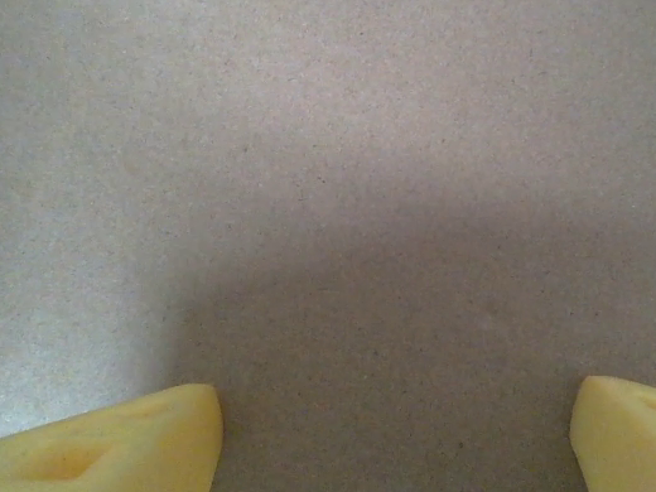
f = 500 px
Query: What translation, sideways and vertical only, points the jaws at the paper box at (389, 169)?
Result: left by 0.2 cm; up by 3.8 cm
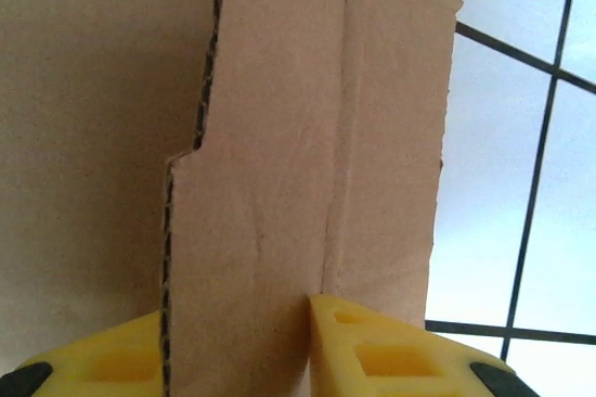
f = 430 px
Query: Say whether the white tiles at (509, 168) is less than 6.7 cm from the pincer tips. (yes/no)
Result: no
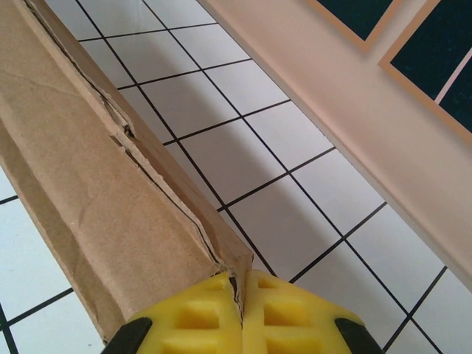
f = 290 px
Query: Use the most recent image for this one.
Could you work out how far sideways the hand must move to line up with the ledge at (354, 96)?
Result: right by 16.1 cm
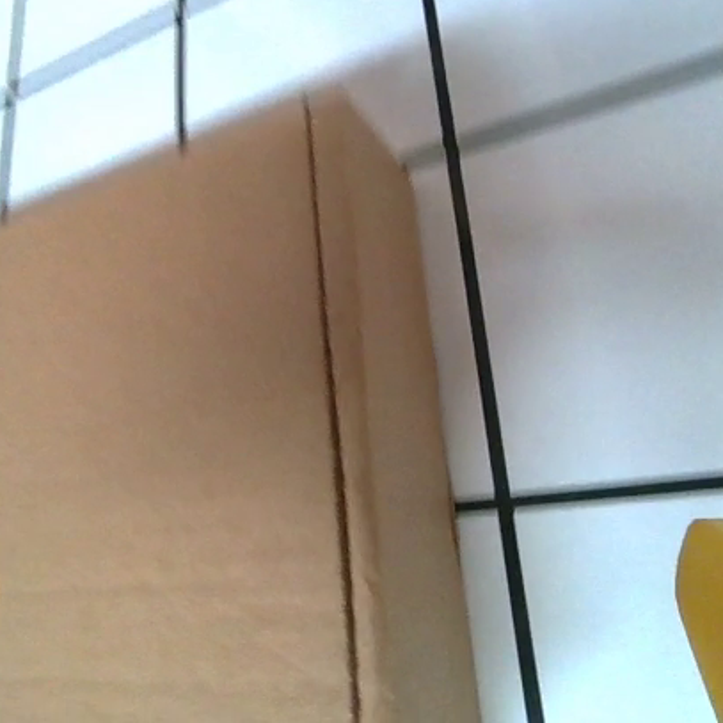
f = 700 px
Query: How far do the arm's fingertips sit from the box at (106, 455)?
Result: 9.6 cm
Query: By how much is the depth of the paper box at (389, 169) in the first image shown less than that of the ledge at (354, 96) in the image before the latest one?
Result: 30.3 cm
